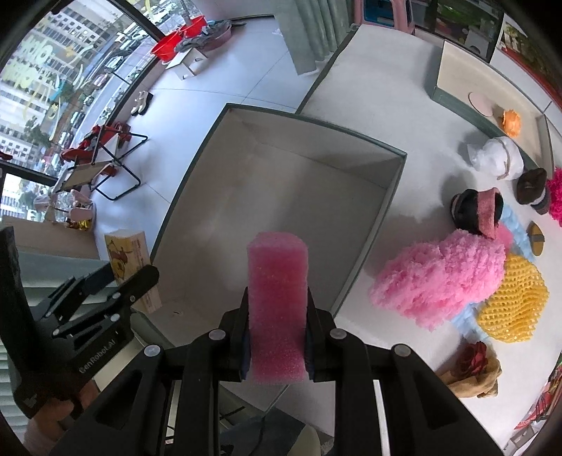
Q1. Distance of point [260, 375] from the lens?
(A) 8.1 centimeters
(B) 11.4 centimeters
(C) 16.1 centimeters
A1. A

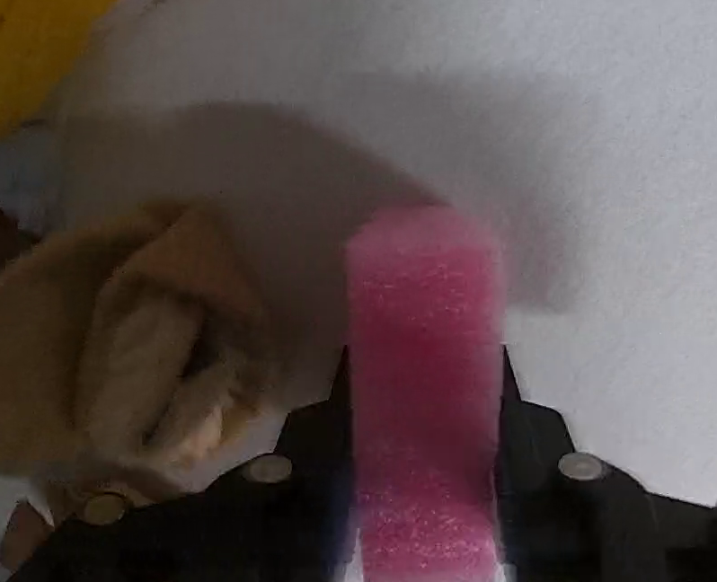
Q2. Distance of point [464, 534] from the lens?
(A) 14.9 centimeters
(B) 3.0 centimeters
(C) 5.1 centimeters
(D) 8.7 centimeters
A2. D

